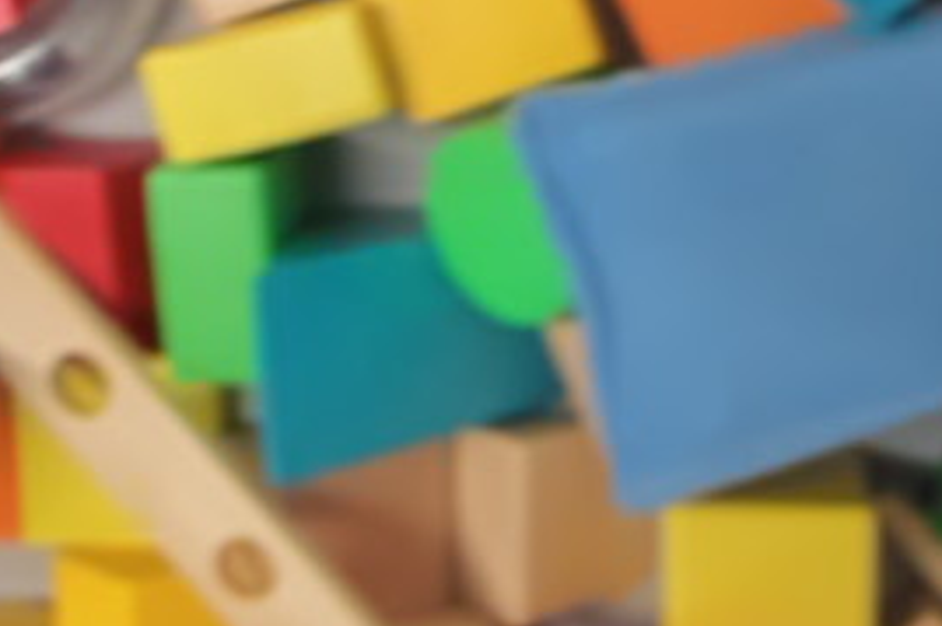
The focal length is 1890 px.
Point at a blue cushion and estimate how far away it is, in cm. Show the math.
Location: (817, 236)
Opposite edges: (763, 51), (872, 431)
Size in pixels = √((872 - 763)² + (431 - 51)²) = 395 px
Physical size ≈ 7.0 cm
Distance from the camera = focal length · physical size / size in pixels = 1890 · 7.0 / 395 = 33.5 cm
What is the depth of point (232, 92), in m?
0.346
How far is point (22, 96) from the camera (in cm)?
37.1
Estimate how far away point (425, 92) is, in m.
0.360
